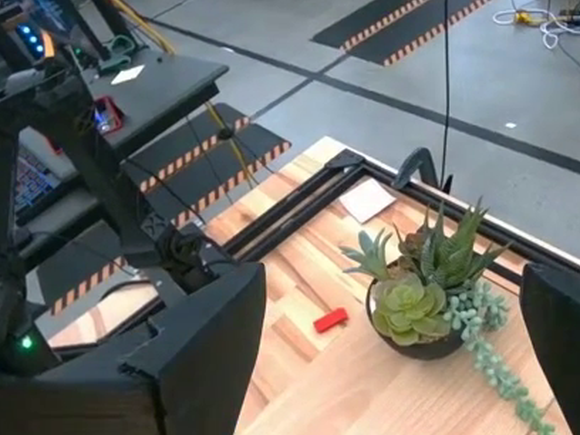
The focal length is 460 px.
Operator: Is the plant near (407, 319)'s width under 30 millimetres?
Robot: nope
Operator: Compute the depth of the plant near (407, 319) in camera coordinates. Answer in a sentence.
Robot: The plant near (407, 319) has a depth from the camera of 389 millimetres.
